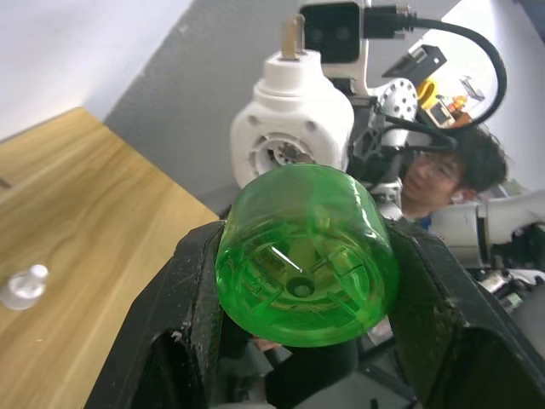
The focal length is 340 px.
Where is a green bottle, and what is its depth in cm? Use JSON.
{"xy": [307, 273], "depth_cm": 7.8}
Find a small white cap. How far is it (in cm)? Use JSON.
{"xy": [23, 289], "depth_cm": 27.3}
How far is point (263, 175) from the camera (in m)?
0.097
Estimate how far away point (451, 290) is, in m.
0.062
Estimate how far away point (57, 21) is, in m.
0.291
